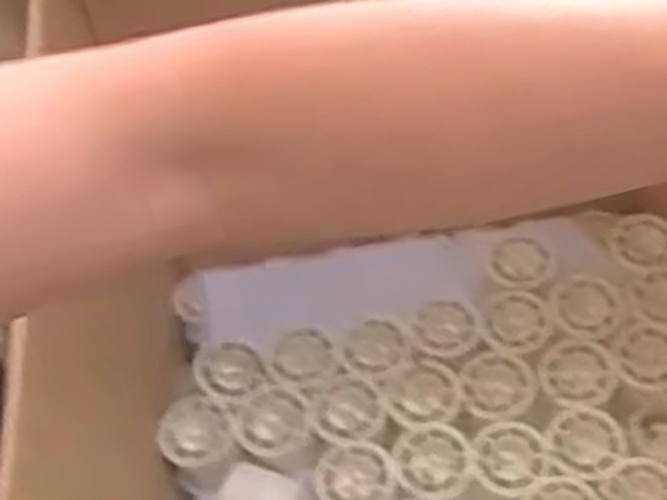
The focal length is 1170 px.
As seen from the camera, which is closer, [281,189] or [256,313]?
[281,189]

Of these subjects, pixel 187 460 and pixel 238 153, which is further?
pixel 187 460

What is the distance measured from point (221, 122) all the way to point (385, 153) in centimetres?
4.6

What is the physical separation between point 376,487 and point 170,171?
0.53 m

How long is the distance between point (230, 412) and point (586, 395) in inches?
10.30

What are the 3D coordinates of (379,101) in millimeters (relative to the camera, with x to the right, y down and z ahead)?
(13, -41, 324)

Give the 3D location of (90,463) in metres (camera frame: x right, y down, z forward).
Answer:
(-0.139, 0.124, 0.694)

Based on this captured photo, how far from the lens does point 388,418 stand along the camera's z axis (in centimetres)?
84.6

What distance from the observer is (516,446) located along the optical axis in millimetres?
825

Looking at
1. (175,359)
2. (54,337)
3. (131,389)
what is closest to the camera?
(54,337)

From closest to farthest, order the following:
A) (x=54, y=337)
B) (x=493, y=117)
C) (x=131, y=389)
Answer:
1. (x=493, y=117)
2. (x=54, y=337)
3. (x=131, y=389)

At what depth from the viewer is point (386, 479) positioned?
82.2cm

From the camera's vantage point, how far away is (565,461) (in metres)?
0.81

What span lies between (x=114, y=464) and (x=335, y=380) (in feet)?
0.61

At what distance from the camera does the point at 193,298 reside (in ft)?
3.23

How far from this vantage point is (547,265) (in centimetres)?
90.7

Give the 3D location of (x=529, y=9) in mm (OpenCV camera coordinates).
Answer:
(54, -66, 316)

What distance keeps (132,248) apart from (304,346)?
0.55 metres

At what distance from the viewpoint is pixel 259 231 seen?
0.35 metres

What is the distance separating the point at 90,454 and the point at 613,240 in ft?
1.48

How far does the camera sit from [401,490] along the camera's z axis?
32.11 inches

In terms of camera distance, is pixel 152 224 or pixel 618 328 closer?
pixel 152 224

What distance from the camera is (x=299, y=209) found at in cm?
34.5
